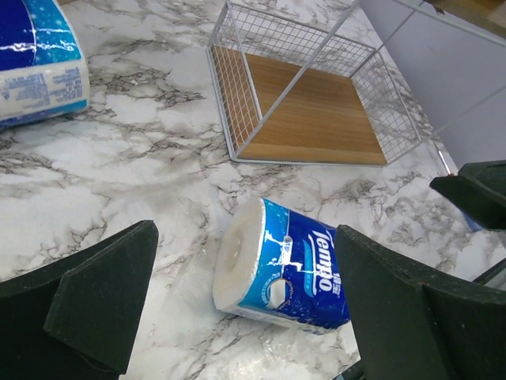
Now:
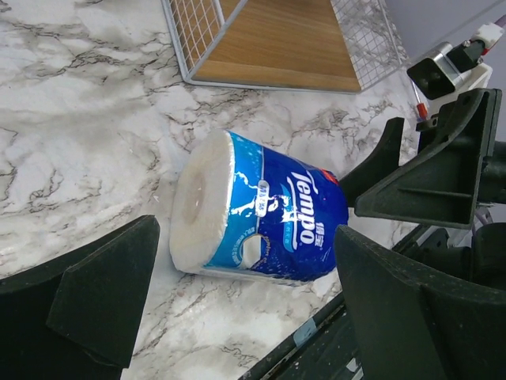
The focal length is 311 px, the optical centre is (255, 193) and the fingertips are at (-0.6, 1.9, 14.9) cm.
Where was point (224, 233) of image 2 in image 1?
[255, 275]
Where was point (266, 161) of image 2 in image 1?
[292, 221]
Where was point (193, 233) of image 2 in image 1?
[231, 277]
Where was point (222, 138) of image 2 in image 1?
[257, 203]
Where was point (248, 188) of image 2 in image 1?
[275, 242]
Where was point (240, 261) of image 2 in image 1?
[268, 301]
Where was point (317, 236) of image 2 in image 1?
[334, 285]
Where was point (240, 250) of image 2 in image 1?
[268, 292]
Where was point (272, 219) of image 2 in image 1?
[295, 267]
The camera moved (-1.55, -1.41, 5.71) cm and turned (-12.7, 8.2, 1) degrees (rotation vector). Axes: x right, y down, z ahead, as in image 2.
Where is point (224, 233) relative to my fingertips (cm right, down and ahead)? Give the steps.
Match in image 1: (255, 275)
Lens distortion: small
With the camera's turn undone = (255, 275) rotated by (12.7, -8.2, -1) degrees = (212, 205)
Shift in y = 205 − 233 = -28 px
Pixels from centre = 205 − 193 = 12 px
Depth = (focal length × move down − pixels from centre × move ahead) ÷ shift = (311 × (-1.41) − 12 × 5.71) ÷ (-28) = (-438.51 − 68.52) ÷ (-28) = -507.03 ÷ (-28) = 18.1 cm
Right of the camera = (x − centre x) × depth ÷ focal length = (224 − 255) × 18.1 ÷ 311 = -1.8 cm
Down from the camera = (y − centre y) × depth ÷ focal length = (233 − 193) × 18.1 ÷ 311 = 2.3 cm
Offset = (right, down, depth) − fingertips = (-1.8, 2.3, 18.1) − (-0.6, 1.9, 14.9) = (-1.2, 0.4, 3.2) cm
If I closed now, would that point be between the fingertips? no
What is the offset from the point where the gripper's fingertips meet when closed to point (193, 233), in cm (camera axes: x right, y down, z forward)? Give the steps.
Match in image 1: (231, 277)
Lens distortion: small
With the camera's turn undone = (231, 277) rotated by (12.7, -8.2, -1) degrees = (188, 208)
Shift in y = 208 − 233 = -25 px
Pixels from centre = 208 − 193 = 15 px
Depth = (focal length × move down − pixels from centre × move ahead) ÷ shift = (311 × (-1.41) − 15 × 5.71) ÷ (-25) = (-438.51 − 85.65) ÷ (-25) = -524.16 ÷ (-25) = 21.0 cm
Right of the camera = (x − centre x) × depth ÷ focal length = (193 − 255) × 21.0 ÷ 311 = -4.2 cm
Down from the camera = (y − centre y) × depth ÷ focal length = (233 − 193) × 21.0 ÷ 311 = 2.7 cm
Offset = (right, down, depth) − fingertips = (-4.2, 2.7, 21.0) − (-0.6, 1.9, 14.9) = (-3.6, 0.8, 6.1) cm
If I closed now, would that point be between the fingertips? no
